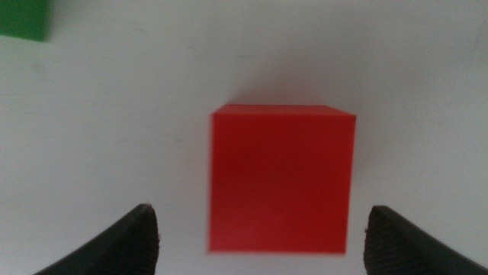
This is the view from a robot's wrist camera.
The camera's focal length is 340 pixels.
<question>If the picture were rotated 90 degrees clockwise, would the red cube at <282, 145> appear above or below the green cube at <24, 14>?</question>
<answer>below</answer>
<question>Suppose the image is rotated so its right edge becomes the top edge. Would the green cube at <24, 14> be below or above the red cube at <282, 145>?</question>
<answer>below</answer>
